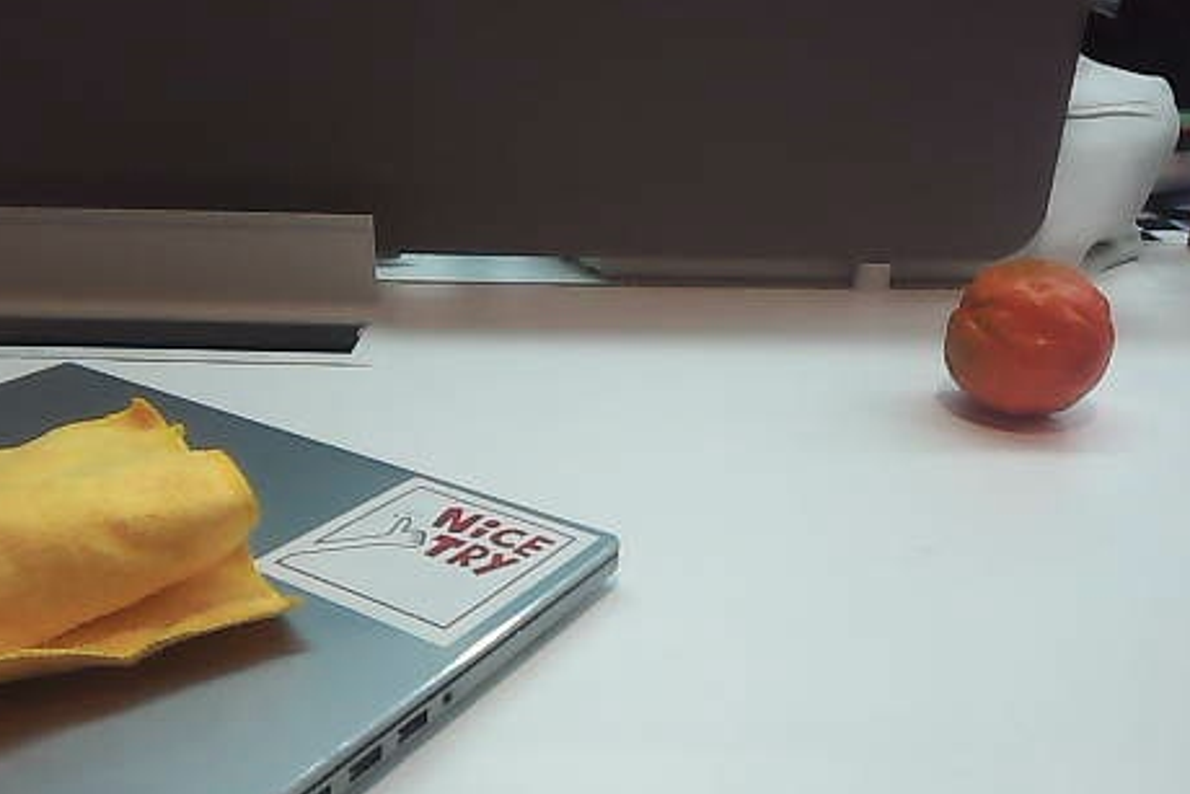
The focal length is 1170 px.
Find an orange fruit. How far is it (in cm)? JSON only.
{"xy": [1030, 329], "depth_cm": 55.0}
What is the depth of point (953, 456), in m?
0.549
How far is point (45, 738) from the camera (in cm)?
32.8
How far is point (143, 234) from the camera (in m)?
0.718
